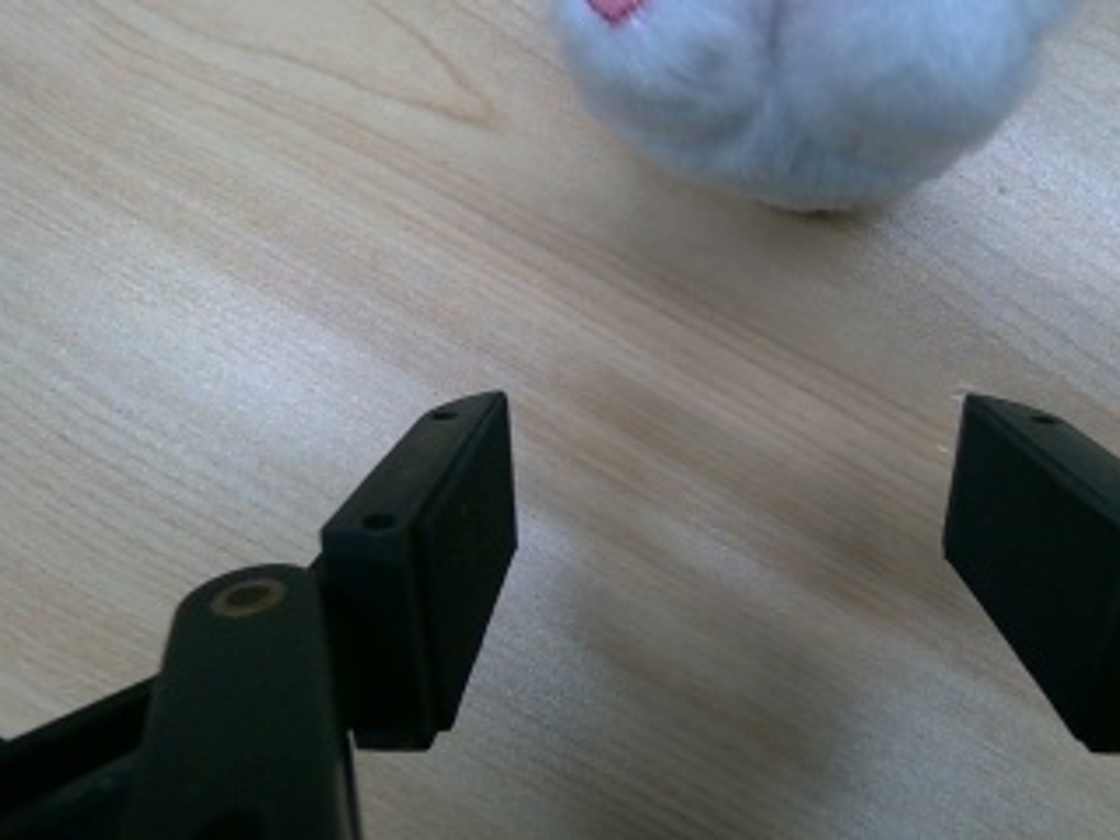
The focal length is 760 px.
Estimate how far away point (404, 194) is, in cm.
12.2
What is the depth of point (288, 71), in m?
0.121
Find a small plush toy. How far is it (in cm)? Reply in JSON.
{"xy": [810, 103], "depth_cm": 7.7}
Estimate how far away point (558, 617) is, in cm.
12.5
